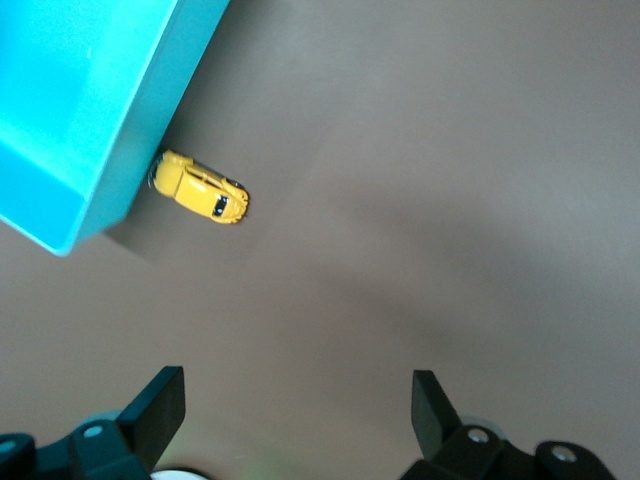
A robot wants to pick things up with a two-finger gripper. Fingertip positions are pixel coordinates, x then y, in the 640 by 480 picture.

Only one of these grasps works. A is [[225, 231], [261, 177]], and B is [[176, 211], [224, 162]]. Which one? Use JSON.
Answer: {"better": "B", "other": "slips"}

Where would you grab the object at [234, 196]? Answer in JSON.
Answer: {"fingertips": [[189, 212], [215, 160]]}

